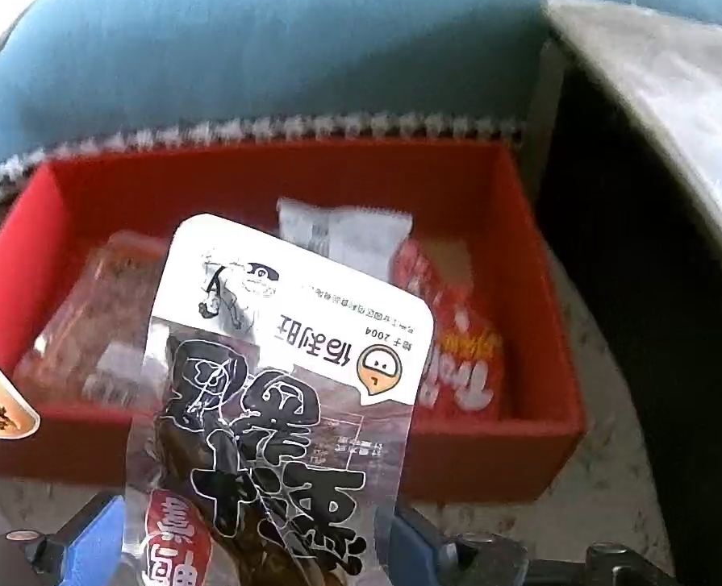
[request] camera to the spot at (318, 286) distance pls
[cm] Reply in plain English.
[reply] The estimated depth of the spot at (318, 286) from the camera is 15 cm.
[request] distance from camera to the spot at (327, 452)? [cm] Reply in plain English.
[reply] The camera sees the spot at (327, 452) at a depth of 14 cm.
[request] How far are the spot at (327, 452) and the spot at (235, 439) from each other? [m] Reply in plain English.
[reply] The distance from the spot at (327, 452) to the spot at (235, 439) is 0.02 m.
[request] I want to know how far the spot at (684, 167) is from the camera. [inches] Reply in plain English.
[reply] The spot at (684, 167) is at a depth of 8 in.
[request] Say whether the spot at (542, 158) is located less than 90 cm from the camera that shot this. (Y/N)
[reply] Y
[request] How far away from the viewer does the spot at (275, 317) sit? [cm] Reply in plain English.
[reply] From the lens, the spot at (275, 317) is about 15 cm away.
